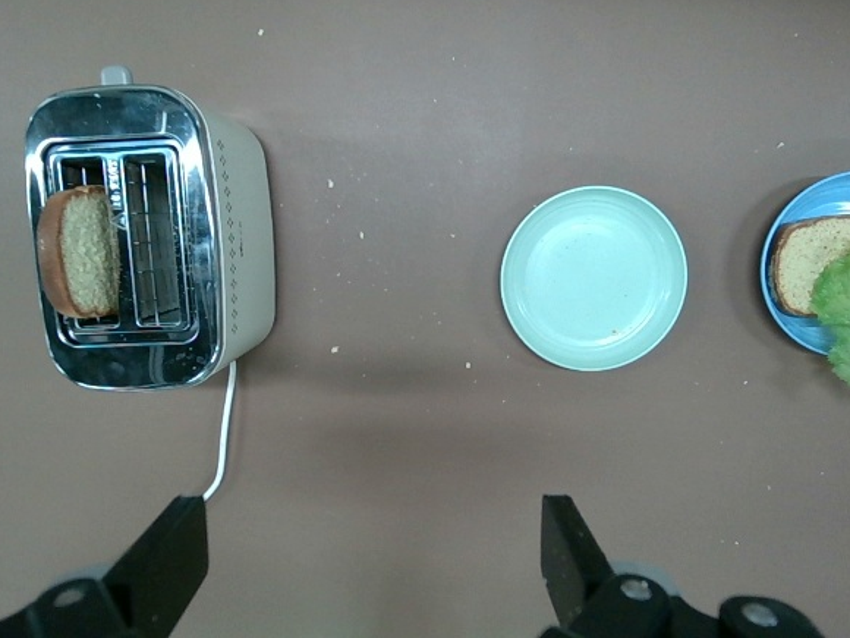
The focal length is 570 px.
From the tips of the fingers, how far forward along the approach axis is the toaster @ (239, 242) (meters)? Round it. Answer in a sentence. For the fingertips to be even with the toaster @ (239, 242), the arm must advance 0.35m.
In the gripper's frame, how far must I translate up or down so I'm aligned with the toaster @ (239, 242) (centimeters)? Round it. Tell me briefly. It's 8cm up.
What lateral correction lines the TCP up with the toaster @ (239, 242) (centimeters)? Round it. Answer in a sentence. Relative to the jaws, the side-to-side position of the toaster @ (239, 242) is 15cm to the left.
